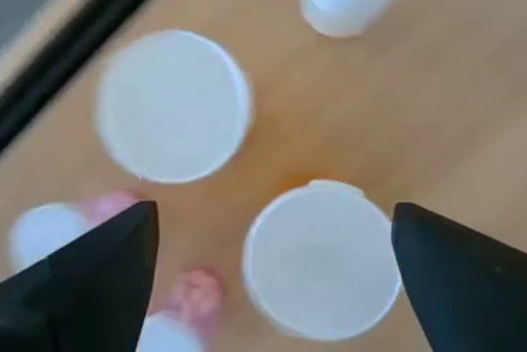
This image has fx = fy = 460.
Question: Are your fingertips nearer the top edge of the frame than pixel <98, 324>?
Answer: Yes.

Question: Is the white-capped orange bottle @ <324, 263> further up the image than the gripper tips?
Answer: No.

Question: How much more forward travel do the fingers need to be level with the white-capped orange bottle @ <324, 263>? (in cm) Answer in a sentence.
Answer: Along where the gripper points, the separation between its tips and the white-capped orange bottle @ <324, 263> is 1.5 centimetres.

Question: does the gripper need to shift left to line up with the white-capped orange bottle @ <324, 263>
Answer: No

